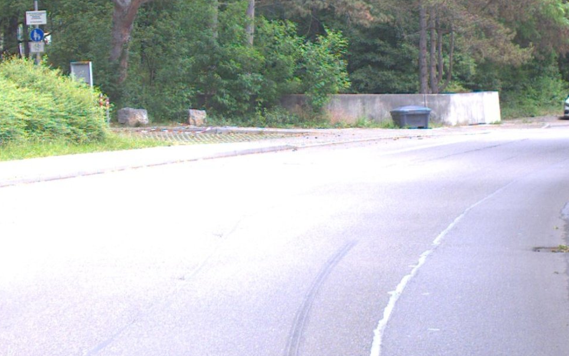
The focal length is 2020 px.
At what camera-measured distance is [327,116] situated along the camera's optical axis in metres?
61.5

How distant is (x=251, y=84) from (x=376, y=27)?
752cm

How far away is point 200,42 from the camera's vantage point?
59347 mm

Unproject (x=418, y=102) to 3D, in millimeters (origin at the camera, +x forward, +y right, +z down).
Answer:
(63369, 4197, -2344)

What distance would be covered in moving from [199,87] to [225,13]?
2.64 metres

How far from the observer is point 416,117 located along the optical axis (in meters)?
62.2

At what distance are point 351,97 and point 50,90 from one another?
2145cm

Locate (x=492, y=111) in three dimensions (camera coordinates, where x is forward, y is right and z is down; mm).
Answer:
(66276, 6808, -2175)

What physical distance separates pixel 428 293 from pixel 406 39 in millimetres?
61388

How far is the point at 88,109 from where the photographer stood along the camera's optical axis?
1705 inches

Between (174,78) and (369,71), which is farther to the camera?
(369,71)

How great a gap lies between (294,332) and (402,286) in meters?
3.20

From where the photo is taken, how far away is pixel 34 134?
40.1 metres

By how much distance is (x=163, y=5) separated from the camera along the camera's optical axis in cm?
6821

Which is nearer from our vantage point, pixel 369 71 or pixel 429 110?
pixel 429 110

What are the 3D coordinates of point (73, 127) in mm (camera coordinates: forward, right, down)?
(42277, -4416, -1056)

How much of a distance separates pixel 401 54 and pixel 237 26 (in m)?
14.8

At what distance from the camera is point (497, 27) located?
70.9 m

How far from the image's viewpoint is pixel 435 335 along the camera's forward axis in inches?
508

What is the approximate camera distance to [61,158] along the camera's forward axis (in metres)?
37.0
